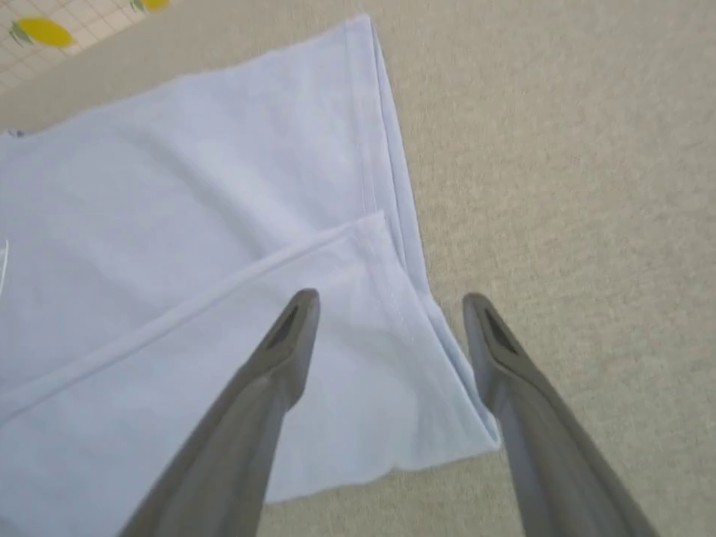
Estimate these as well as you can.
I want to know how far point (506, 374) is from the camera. 7.8 cm
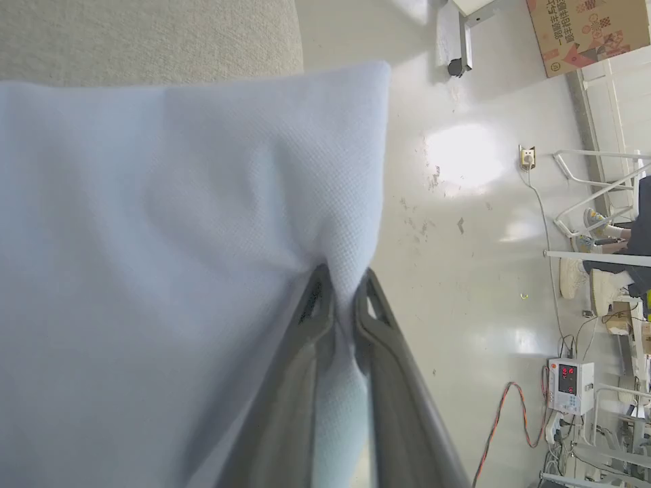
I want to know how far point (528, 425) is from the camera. 155.8 cm
